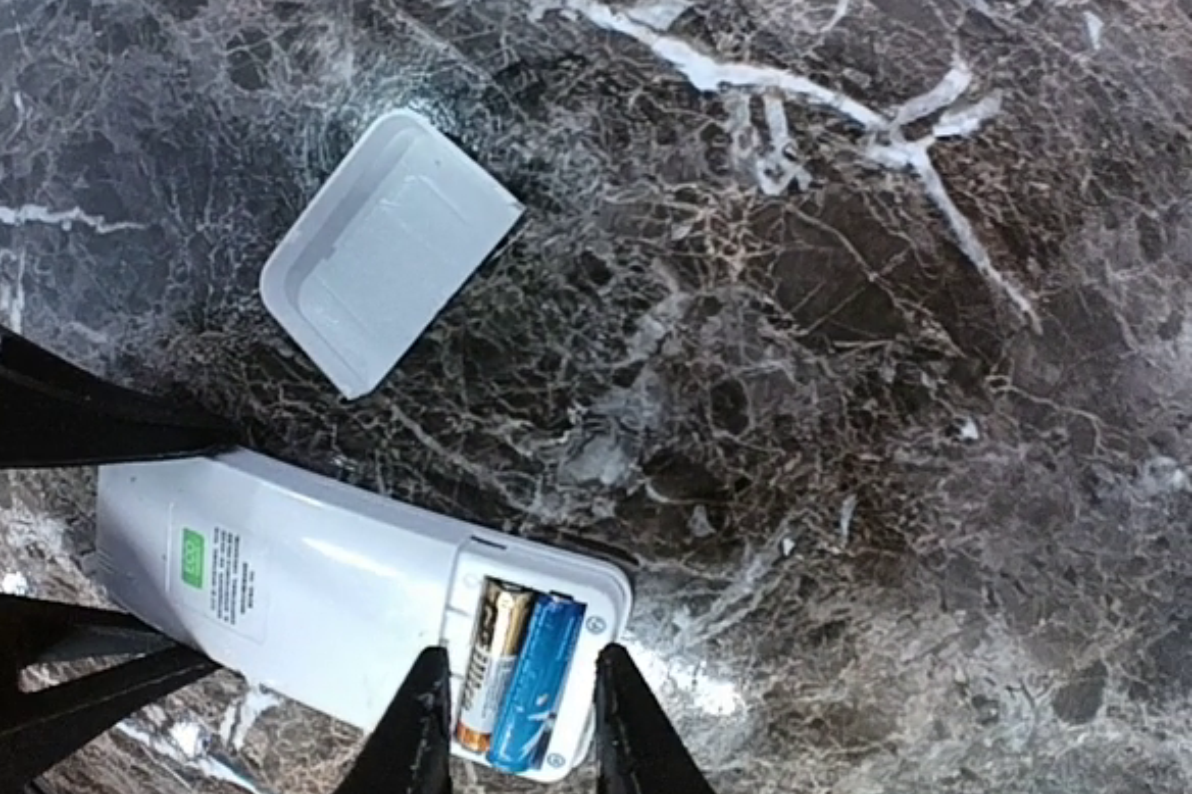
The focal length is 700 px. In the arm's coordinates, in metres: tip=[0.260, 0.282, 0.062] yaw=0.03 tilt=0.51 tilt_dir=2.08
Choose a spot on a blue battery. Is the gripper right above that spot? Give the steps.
Blue battery: pixel (527, 715)
Spot straight below the gripper: (571, 583)
Error right in the picture ~ -0.008 m
Error up in the picture ~ -0.031 m
Picture right, in the arm's axes = (cos(yaw), sin(yaw)) = (cos(0.03), sin(0.03)) = (1.000, 0.030)
Picture up, in the arm's axes = (-sin(yaw), cos(yaw)) = (-0.030, 1.000)
Move = error right * picture right + error up * picture up = -0.008 * (1.000, 0.030) + (-0.031) * (-0.030, 1.000) = (-0.007, -0.031) m
Target = tip + move = (0.260, 0.282) + (-0.007, -0.031) = (0.253, 0.251) m
Distance to move = sqrt((-0.007)**2 + (-0.031)**2) = 0.032 m
Lined up (within 0.02 m)? 0.032 >= 0.02, so no
